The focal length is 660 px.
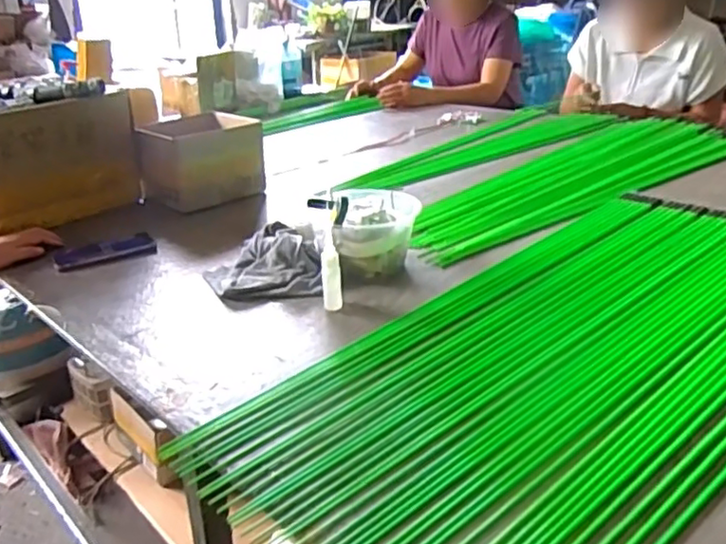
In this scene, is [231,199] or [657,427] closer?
[657,427]

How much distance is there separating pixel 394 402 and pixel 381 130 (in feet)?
3.979

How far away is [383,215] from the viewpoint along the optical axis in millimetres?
922

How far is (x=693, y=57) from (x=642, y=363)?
146.2 centimetres

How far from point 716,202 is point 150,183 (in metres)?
1.040

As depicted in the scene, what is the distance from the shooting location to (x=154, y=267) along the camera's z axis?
103.7 centimetres

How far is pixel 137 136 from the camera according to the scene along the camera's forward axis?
4.219 feet

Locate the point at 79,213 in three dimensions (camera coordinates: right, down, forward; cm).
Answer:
(-57.5, -12.0, 128.5)

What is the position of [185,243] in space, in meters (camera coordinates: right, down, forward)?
(-0.315, -0.051, 1.142)

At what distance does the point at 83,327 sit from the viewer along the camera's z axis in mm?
851

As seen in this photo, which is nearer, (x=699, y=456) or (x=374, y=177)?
(x=699, y=456)

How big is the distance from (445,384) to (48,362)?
5.728 ft

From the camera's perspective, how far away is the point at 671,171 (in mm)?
1315

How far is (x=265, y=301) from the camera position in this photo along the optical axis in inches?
35.25

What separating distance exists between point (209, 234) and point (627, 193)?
748 millimetres

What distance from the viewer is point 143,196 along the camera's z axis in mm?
1375

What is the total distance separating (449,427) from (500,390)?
80 mm

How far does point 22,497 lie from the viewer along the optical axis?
182.4 cm

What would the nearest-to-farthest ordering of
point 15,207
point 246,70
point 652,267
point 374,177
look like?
1. point 652,267
2. point 15,207
3. point 374,177
4. point 246,70

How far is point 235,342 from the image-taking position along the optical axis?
797 millimetres

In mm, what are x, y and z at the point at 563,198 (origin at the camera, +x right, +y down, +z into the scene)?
(353, -130, 1224)

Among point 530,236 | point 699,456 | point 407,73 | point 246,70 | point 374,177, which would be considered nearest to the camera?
point 699,456

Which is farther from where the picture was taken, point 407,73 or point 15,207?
point 407,73
